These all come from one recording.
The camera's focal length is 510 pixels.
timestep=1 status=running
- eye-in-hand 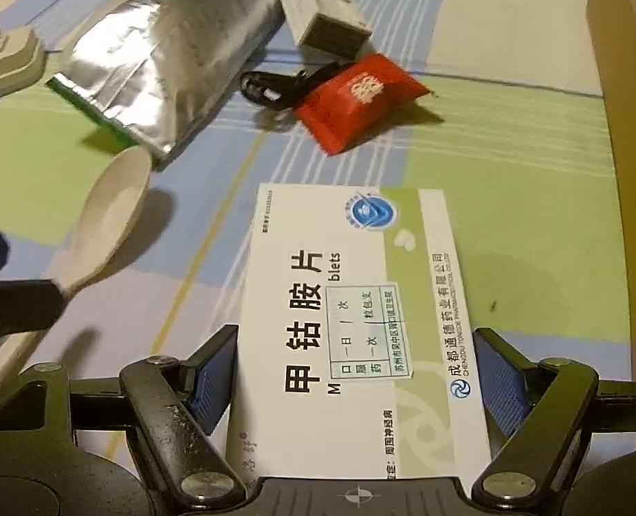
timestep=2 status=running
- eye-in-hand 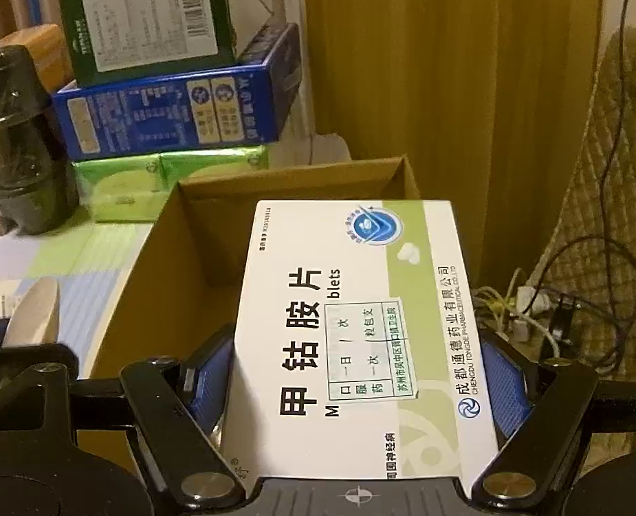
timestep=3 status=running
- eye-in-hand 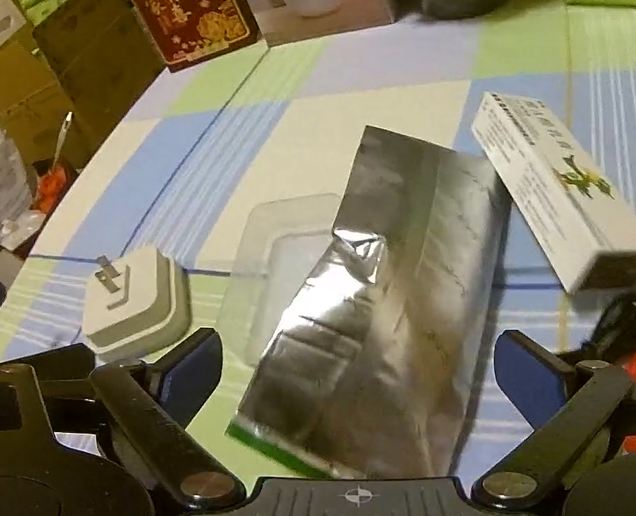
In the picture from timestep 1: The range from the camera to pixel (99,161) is 0.249 metres.
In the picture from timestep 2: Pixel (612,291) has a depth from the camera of 0.680 metres.
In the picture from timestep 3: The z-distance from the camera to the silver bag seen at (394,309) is 0.180 metres.
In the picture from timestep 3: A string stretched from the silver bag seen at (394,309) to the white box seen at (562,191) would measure 0.088 metres.
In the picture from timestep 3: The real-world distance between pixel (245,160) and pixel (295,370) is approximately 0.216 metres.
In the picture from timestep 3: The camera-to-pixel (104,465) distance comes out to 0.061 metres.
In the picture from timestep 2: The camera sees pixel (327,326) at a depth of 0.130 metres.
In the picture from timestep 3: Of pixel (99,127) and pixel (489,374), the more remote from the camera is pixel (99,127).
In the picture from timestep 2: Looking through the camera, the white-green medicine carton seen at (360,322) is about 0.130 metres away.
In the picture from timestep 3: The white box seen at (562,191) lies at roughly 0.196 metres from the camera.
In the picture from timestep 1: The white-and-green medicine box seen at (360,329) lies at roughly 0.131 metres from the camera.
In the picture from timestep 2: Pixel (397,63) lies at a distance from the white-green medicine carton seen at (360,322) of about 0.670 metres.
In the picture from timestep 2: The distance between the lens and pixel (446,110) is 0.771 metres.
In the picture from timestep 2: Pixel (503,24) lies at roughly 0.694 metres from the camera.
